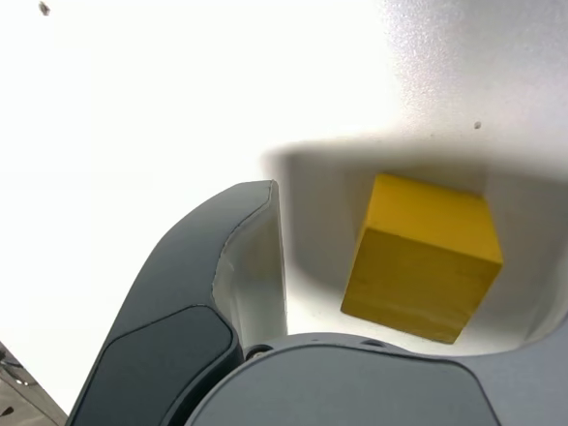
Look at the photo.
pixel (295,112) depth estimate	14.1cm
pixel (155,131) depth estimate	16.5cm
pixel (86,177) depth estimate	19.4cm
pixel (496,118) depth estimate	12.3cm
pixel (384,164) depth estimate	14.2cm
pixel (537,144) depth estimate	12.4cm
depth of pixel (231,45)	13.4cm
